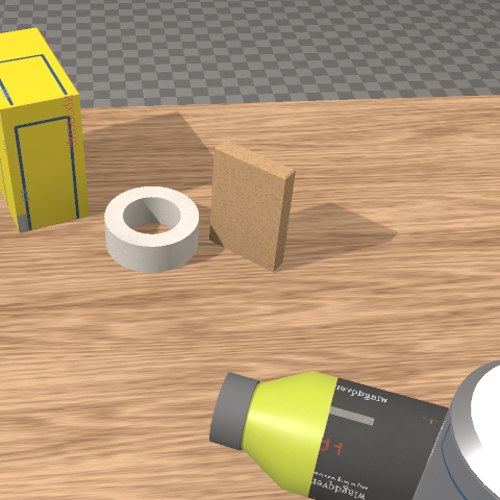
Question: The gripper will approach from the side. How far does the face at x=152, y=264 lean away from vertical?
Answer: 0 degrees.

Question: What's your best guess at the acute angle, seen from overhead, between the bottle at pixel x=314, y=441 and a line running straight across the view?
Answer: 16 degrees.

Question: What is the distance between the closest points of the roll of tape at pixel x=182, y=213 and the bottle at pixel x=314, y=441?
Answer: 3.9 inches.

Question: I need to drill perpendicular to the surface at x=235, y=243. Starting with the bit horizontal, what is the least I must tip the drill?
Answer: 0 degrees.

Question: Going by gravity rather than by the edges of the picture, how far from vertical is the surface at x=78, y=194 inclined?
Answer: 0 degrees.

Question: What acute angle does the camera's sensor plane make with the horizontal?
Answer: 48 degrees.

